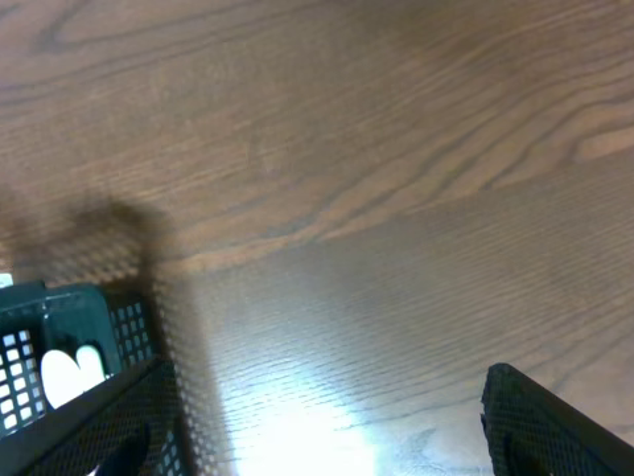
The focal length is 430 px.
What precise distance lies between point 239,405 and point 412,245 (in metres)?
0.206

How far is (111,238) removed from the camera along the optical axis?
1.277ft

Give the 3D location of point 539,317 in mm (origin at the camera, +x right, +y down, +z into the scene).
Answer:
(186, 67, 353)

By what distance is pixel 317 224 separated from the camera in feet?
1.217

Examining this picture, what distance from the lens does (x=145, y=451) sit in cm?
8.5

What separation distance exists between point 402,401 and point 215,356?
166 millimetres

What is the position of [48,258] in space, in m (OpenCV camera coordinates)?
(-0.246, 0.019, 0.395)

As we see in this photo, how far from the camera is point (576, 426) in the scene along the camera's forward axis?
0.210 feet

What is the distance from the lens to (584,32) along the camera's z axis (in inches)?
13.70

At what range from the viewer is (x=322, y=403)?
37.1 cm

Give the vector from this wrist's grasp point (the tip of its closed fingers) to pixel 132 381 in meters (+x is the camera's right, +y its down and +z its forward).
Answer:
(-0.035, -0.009, -0.017)

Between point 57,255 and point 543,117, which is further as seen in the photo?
point 57,255

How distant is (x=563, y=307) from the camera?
0.351m

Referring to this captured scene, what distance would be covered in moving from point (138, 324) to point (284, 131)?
7.99 inches

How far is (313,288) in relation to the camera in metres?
0.372

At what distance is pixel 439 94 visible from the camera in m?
0.360

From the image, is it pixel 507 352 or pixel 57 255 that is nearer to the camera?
pixel 507 352

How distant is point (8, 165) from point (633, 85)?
1.812ft

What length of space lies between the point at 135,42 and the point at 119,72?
3.0 cm

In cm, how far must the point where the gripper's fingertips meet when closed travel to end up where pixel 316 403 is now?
29.8

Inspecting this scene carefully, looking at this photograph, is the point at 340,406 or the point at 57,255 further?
the point at 57,255

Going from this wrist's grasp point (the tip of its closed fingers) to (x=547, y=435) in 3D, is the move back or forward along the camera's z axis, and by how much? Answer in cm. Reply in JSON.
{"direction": "back", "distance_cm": 2.7}

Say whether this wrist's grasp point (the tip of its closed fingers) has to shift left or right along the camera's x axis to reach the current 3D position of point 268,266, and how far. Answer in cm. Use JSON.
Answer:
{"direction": "left", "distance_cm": 4.4}

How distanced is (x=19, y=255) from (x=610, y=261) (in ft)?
1.707

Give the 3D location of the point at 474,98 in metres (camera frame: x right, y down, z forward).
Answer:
(0.133, -0.118, 0.357)
